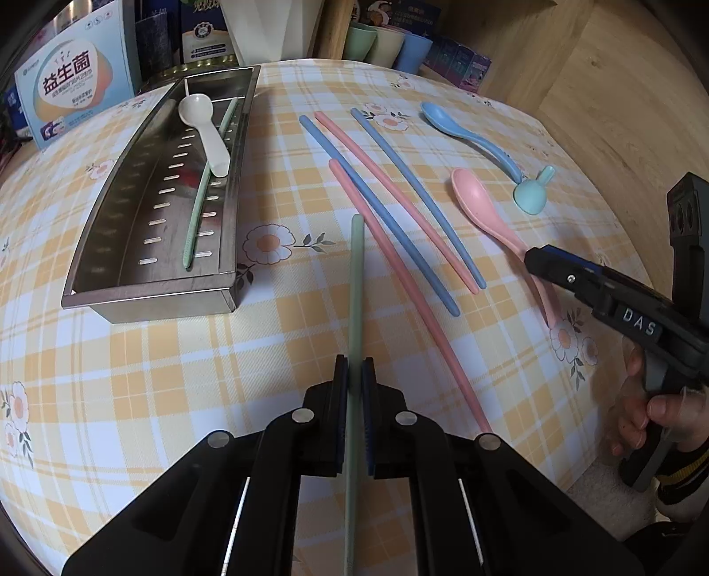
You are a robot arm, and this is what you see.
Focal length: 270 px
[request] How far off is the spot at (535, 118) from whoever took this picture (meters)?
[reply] Roughly 0.466 meters from the viewpoint.
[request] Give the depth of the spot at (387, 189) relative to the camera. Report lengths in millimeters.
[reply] That's 195 millimeters.
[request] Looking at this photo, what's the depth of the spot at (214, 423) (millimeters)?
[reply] 105 millimeters, roughly.
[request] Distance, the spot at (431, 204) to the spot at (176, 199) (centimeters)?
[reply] Best guess: 19.1 centimeters.
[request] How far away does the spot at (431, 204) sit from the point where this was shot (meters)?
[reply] Roughly 0.195 meters.
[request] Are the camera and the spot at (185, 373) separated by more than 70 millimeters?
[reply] Yes.
